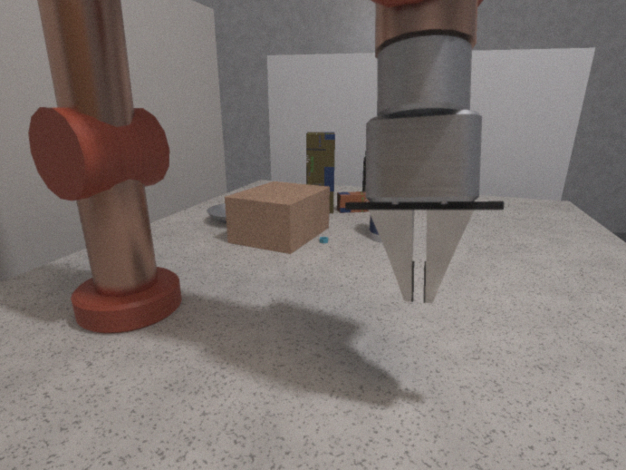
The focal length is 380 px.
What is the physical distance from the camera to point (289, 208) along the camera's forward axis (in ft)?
2.109

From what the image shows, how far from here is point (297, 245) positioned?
0.689 meters

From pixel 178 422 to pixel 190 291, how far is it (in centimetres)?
24.2

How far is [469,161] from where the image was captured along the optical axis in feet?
0.832

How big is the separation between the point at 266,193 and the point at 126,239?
32.4 centimetres

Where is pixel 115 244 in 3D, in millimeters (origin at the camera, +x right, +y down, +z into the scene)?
(-218, 11, 427)

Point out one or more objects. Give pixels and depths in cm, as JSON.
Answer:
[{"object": "box", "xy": [321, 161], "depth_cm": 88.8}]

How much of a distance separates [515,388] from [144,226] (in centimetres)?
42.6

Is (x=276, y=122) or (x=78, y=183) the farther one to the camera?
(x=276, y=122)

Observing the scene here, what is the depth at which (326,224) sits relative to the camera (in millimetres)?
801

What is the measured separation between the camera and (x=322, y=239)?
0.721 metres

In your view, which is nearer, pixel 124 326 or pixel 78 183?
pixel 78 183

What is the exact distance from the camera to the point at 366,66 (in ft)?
4.062

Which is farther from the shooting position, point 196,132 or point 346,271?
point 196,132

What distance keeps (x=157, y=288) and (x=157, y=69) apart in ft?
2.567

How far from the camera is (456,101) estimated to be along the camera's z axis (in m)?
0.248

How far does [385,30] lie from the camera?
0.840 ft

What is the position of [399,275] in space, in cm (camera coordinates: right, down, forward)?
(6.7, 3.1, 29.0)
